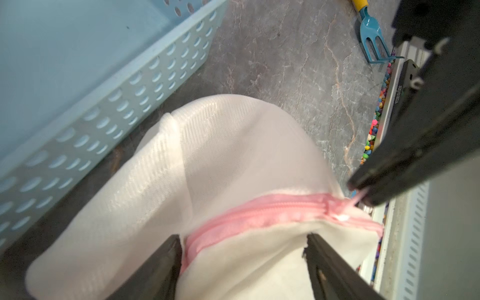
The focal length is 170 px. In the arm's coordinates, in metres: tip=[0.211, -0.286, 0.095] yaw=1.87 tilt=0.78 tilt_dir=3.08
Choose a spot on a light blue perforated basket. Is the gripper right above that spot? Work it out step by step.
Light blue perforated basket: at (77, 77)
Where the gripper would land: (216, 222)
Offset right in the image ≈ -0.129 m
Offset up in the image ≈ 0.120 m
Image right, in the arm's axes = (cos(yaw), sin(yaw)) = (cos(1.87), sin(1.87)) = (-0.295, 0.956)
Image up, in the arm's axes = (-sin(yaw), cos(yaw)) = (-0.956, -0.295)
Move = offset right · image right + offset up · image up = -0.129 · (-0.295, 0.956) + 0.120 · (-0.956, -0.295) = (-0.077, -0.159) m
Goal = tip + move = (0.211, -0.286) + (-0.077, -0.159) = (0.134, -0.445) m
Distance to move = √((-0.077)² + (-0.159)²) = 0.177 m
Lined up (within 0.02 m)? 0.177 ≥ 0.02, so no
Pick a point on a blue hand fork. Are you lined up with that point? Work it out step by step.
Blue hand fork: at (371, 44)
Where the gripper would land: (216, 222)
Offset right in the image ≈ 0.282 m
Offset up in the image ≈ 0.278 m
Image right, in the arm's axes = (cos(yaw), sin(yaw)) = (cos(1.87), sin(1.87)) = (-0.295, 0.956)
Image up, in the arm's axes = (-sin(yaw), cos(yaw)) = (-0.956, -0.295)
Move = offset right · image right + offset up · image up = 0.282 · (-0.295, 0.956) + 0.278 · (-0.956, -0.295) = (-0.349, 0.188) m
Goal = tip + move = (0.211, -0.286) + (-0.349, 0.188) = (-0.138, -0.098) m
Distance to move = √((-0.349)² + 0.188²) = 0.396 m
Lined up (within 0.02 m)? 0.396 ≥ 0.02, so no
